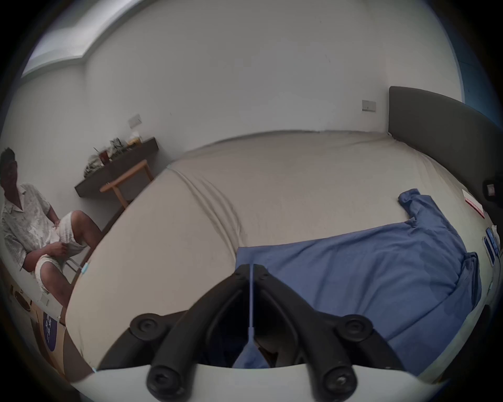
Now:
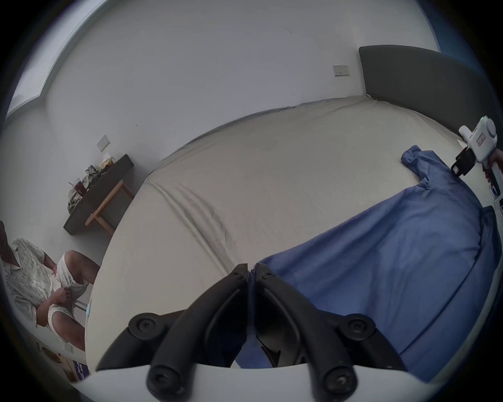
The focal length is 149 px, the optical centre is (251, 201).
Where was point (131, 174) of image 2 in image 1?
[154, 157]
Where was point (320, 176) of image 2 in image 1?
[325, 199]
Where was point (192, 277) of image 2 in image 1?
[206, 254]
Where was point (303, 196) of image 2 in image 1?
[307, 211]
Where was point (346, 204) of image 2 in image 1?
[339, 224]
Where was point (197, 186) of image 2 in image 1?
[220, 184]
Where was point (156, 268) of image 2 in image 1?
[172, 243]
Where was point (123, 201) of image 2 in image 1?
[141, 179]
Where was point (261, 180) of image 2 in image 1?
[276, 191]
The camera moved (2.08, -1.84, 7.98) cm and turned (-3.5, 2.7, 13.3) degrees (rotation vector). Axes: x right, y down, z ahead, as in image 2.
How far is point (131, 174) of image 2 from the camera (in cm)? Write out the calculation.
In image 1: (154, 157)
Lens distortion: too large to triangulate
Depth ≈ 113.1 cm
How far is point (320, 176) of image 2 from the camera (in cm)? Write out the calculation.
In image 1: (325, 199)
Lens distortion: too large to triangulate
Depth ≈ 33.0 cm
